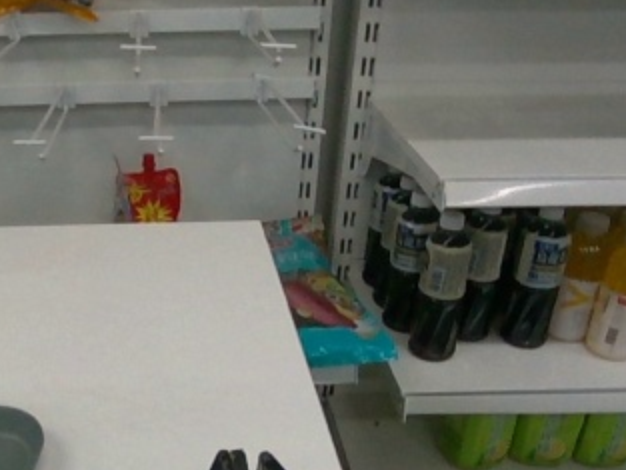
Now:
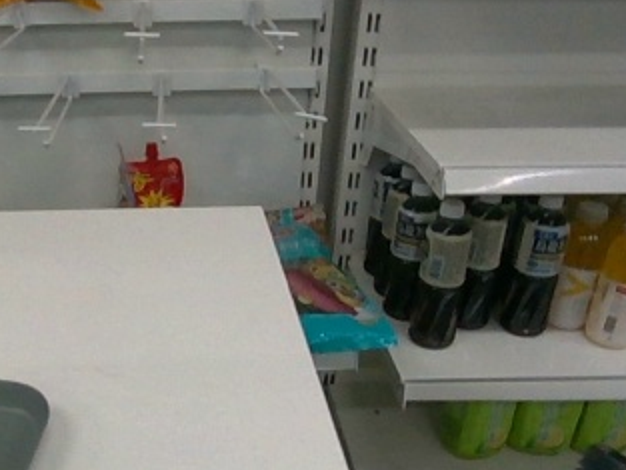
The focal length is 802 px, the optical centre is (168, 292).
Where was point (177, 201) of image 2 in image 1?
[174, 212]
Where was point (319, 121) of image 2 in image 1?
[317, 133]
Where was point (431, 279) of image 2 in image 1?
[430, 291]
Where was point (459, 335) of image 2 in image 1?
[459, 347]
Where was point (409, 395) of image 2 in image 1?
[409, 408]
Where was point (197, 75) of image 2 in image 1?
[193, 85]
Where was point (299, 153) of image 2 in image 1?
[297, 163]
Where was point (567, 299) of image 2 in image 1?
[567, 310]
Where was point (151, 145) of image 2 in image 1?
[147, 156]
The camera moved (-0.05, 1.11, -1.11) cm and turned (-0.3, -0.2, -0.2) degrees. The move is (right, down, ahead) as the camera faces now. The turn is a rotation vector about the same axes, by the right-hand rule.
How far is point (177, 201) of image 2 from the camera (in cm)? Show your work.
Match in image 1: (174, 212)
Lens distortion: small
Corrected for the turn = (174, 212) rotated by (0.3, 0.2, 0.2) degrees = (177, 208)
Shift in y = 208 - 201 = 7 px, too small to triangulate
Depth ≈ 119.3 cm
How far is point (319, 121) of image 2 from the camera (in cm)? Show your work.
Match in image 1: (317, 133)
Lens distortion: small
Corrected for the turn = (317, 133) rotated by (0.3, 0.2, 0.2) degrees = (321, 129)
Shift in y = 129 - 121 = 8 px, too small to triangulate
Depth ≈ 118.8 cm
